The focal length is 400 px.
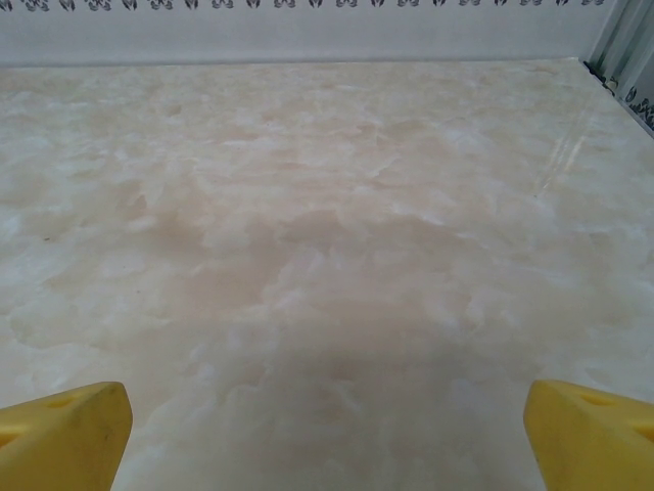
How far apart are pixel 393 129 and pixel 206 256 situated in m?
0.175

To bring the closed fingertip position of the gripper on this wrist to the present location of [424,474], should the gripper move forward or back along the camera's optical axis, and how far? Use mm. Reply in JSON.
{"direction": "forward", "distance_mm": 60}

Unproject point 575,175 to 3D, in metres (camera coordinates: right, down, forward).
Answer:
(0.170, -0.051, 0.273)

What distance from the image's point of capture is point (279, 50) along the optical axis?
0.413 m

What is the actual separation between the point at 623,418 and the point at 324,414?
11.8 cm

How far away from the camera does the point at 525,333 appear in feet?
0.633

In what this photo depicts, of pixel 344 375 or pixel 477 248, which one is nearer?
pixel 344 375

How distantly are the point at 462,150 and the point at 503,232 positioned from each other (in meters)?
0.083

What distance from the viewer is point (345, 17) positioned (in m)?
0.400

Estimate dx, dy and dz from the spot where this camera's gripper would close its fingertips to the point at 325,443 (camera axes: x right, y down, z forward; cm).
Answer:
(-0.1, 4.2, 6.7)

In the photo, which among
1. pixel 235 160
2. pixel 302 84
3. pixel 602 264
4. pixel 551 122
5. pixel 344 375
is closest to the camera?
pixel 344 375

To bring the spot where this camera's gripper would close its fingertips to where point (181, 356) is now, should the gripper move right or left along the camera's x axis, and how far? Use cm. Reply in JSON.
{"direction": "left", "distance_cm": 6.8}

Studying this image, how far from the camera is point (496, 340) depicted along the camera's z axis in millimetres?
191

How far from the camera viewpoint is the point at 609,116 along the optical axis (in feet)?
1.061

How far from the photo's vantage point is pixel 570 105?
0.334 metres

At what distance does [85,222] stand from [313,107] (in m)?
0.190

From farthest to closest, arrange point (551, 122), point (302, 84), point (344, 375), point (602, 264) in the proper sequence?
point (302, 84), point (551, 122), point (602, 264), point (344, 375)

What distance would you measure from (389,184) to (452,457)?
0.166m

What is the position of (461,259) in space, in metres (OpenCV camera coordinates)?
(0.075, 0.005, 0.224)

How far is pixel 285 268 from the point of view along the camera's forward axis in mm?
220

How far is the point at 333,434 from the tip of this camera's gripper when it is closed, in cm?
8.0

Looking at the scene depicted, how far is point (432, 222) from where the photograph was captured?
0.797 feet

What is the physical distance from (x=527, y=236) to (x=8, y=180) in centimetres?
33.9

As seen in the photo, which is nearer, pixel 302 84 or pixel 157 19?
pixel 302 84

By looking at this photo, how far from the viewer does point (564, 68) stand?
38.1 centimetres

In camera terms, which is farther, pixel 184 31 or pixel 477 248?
pixel 184 31

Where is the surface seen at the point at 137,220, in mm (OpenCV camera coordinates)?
(-116, -18, 245)
